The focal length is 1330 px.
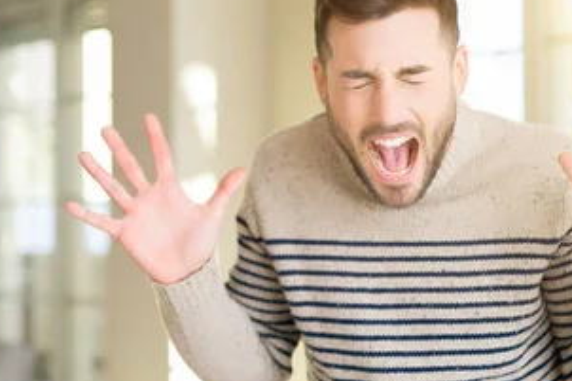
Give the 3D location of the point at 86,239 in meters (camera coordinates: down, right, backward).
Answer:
(0.20, -0.81, -5.38)

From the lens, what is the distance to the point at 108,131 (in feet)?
5.75

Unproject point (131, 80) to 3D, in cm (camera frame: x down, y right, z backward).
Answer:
(-37, -52, -445)

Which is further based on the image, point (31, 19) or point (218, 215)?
point (31, 19)

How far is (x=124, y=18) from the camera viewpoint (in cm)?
450

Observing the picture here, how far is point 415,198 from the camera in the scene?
1696 mm

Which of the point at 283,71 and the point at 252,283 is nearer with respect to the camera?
the point at 252,283

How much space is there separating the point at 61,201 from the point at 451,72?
4.00 m

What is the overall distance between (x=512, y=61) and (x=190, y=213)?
2406 mm

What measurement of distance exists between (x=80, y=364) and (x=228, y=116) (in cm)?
153

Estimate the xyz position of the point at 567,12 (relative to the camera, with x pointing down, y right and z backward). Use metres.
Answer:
(-0.50, 0.79, -3.73)

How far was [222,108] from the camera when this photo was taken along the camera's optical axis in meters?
4.43

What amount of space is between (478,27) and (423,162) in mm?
2445

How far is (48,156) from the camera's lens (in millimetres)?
5579

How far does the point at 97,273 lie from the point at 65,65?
2.86ft

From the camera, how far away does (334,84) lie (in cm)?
165

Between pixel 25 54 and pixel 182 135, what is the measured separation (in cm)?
169

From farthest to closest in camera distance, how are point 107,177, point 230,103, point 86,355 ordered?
point 86,355 > point 230,103 > point 107,177

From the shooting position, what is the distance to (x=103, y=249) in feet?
17.2

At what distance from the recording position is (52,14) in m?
5.51

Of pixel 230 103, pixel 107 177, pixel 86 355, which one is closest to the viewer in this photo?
pixel 107 177

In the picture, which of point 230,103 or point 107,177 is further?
point 230,103

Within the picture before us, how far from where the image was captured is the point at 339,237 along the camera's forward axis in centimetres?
177
